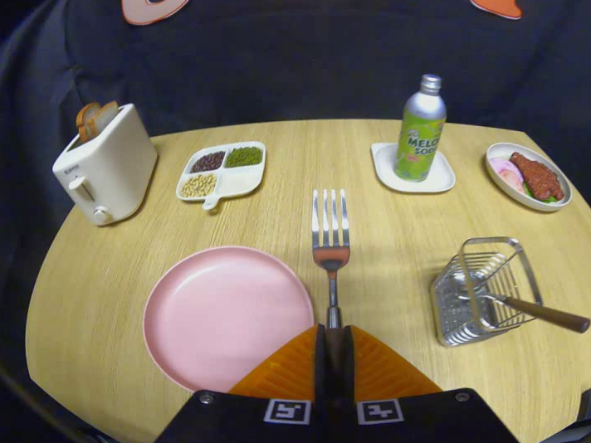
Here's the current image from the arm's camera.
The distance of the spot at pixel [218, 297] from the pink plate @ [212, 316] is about 0.029 meters.
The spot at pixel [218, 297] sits 0.314 meters from the camera.
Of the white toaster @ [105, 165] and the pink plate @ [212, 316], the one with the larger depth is the white toaster.
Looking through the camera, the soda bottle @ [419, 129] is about 0.329 meters away.
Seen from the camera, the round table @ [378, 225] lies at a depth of 0.371 meters.
